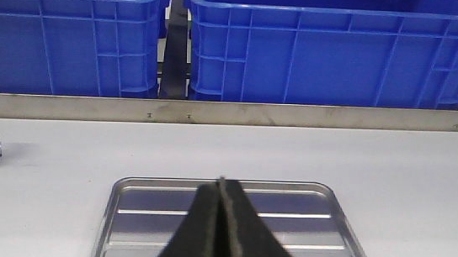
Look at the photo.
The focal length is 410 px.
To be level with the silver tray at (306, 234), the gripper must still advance 23.1 cm.
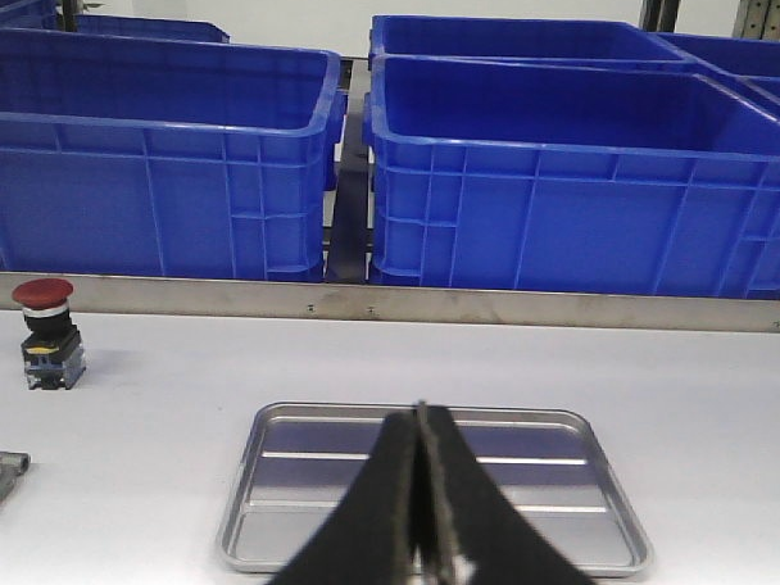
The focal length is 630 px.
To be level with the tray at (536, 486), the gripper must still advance 23.4 cm.
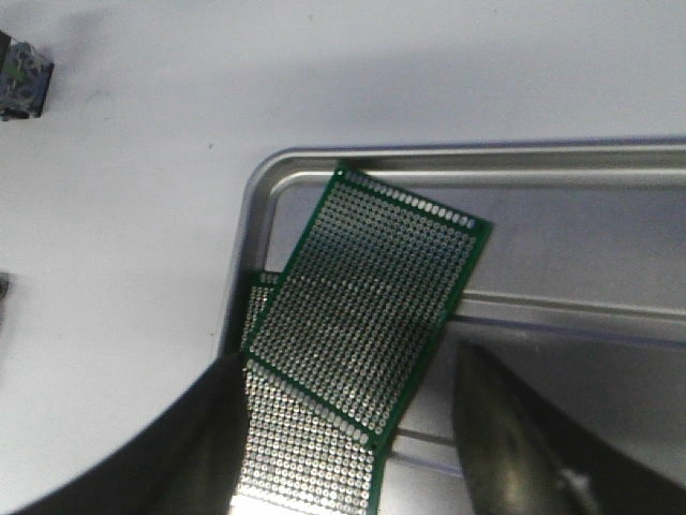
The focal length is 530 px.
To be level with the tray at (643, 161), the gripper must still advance 6.2 cm.
